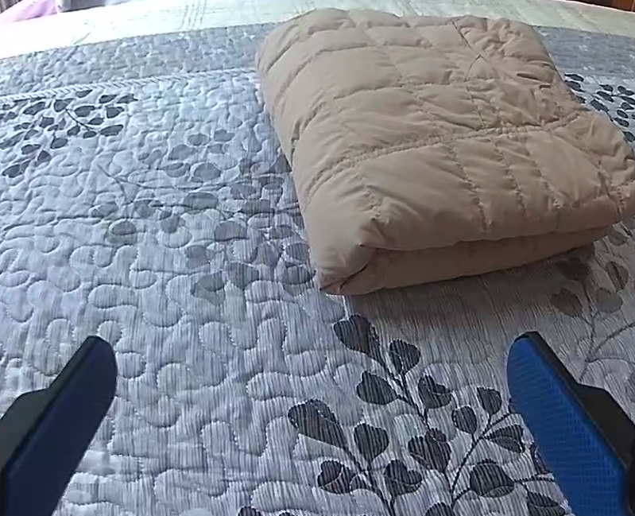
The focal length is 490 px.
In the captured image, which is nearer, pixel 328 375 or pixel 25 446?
pixel 25 446

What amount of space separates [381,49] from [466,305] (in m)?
0.207

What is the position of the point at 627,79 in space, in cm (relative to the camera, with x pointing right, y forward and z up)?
(42.5, 53.3, 22.8)

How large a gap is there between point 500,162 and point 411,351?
4.89 inches

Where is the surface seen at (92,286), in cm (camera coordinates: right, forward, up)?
(-15.2, 30.6, -2.3)

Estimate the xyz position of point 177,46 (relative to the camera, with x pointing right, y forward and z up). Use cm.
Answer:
(-18.3, 57.1, 27.0)

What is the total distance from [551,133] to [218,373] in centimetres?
26.3

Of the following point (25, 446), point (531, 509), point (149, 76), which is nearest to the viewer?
point (25, 446)

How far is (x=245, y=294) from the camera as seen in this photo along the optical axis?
306 mm

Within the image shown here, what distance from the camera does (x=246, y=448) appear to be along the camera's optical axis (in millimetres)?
241

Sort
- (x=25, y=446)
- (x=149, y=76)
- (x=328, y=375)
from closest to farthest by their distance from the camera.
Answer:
(x=25, y=446) < (x=328, y=375) < (x=149, y=76)

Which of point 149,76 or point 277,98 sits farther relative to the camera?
point 149,76

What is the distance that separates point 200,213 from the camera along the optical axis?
35.5 cm

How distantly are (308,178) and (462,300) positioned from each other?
0.126m

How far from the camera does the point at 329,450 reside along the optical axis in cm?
24.2

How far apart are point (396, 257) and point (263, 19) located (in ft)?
1.681

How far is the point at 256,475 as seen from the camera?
0.231 meters

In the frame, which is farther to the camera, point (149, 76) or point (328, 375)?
point (149, 76)

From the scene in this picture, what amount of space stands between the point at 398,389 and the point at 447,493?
67 millimetres

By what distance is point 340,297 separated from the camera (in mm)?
305

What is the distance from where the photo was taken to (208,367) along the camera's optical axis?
0.271 meters

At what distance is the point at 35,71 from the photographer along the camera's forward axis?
21.33 inches

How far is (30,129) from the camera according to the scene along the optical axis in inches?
17.43
